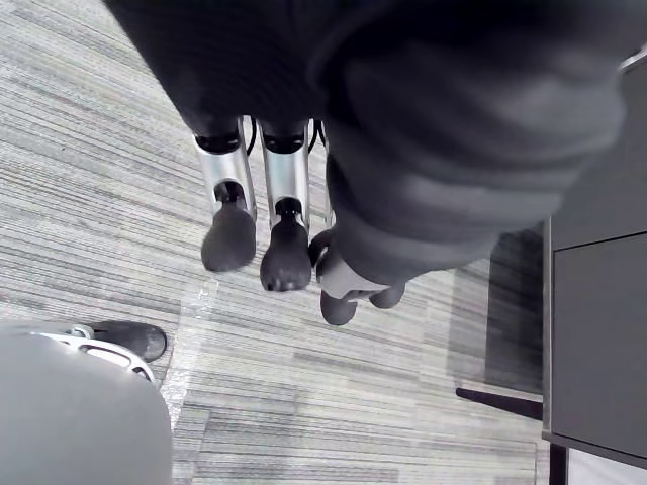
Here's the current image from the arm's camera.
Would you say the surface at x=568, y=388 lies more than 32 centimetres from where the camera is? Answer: yes
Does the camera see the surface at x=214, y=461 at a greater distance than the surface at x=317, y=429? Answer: no
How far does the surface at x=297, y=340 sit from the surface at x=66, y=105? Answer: Roughly 58.2 centimetres in a straight line.
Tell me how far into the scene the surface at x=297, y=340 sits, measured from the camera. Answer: Approximately 64.8 centimetres.
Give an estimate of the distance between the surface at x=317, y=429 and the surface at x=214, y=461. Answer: ~20.2 centimetres
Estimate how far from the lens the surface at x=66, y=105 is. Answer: 50.7 centimetres, roughly.
